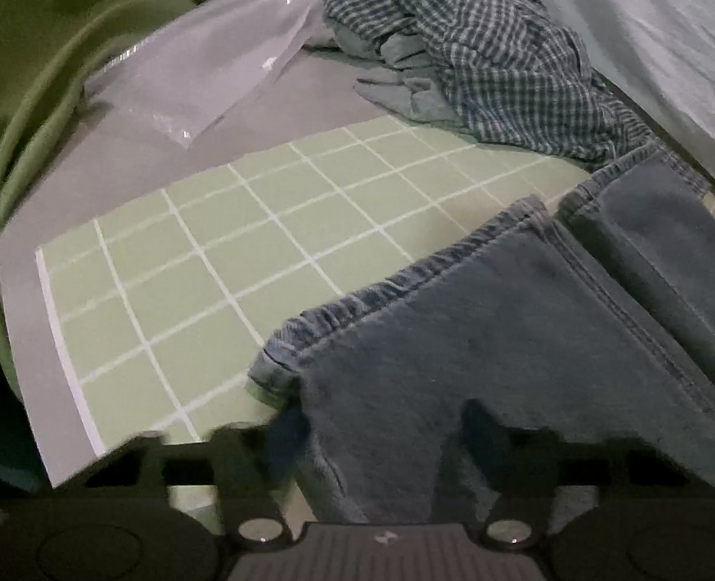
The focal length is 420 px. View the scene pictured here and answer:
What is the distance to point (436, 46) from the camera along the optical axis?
295 millimetres

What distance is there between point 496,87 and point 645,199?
0.161 meters

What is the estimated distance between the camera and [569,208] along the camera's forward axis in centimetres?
26.6

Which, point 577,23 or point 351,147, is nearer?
point 351,147

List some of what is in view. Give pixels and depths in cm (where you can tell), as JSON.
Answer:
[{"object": "clear plastic bag", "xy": [205, 67]}, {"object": "hem", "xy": [408, 281]}, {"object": "jeans", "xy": [583, 350]}, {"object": "crumpled checked shirt", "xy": [487, 61], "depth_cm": 29.1}, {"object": "green grid mat", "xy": [205, 258], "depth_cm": 21.4}]

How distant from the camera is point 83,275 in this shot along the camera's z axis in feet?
0.645

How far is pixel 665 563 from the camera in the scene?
0.126 ft

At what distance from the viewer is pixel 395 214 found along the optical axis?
253mm

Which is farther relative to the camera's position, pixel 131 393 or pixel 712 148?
pixel 712 148

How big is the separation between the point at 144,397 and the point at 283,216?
0.415 ft

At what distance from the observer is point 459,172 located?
0.954 feet

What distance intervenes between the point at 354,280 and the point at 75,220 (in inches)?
7.10

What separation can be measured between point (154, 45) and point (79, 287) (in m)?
0.253

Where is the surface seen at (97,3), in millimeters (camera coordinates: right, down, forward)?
(-281, -301, 299)

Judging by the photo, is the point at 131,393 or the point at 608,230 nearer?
the point at 131,393

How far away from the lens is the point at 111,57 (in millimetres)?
284

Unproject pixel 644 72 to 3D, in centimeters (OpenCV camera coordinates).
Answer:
(36.0, -28.4, 39.1)

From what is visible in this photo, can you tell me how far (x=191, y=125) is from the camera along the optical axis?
284 millimetres
